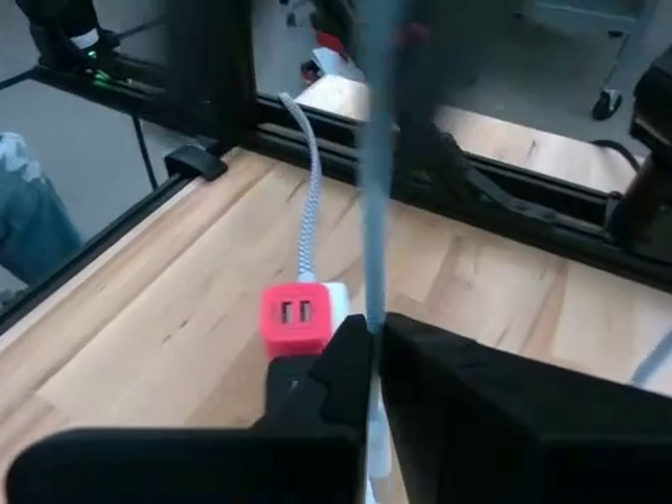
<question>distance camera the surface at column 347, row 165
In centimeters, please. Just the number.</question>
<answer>40.2</answer>
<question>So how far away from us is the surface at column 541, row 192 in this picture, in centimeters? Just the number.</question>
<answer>38.9</answer>
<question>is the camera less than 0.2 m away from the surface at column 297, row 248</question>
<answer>No</answer>
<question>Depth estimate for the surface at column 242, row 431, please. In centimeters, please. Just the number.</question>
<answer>3.6</answer>
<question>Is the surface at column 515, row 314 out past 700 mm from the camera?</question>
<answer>No</answer>
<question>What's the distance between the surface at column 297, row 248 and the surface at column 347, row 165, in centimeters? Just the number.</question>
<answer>9.7</answer>
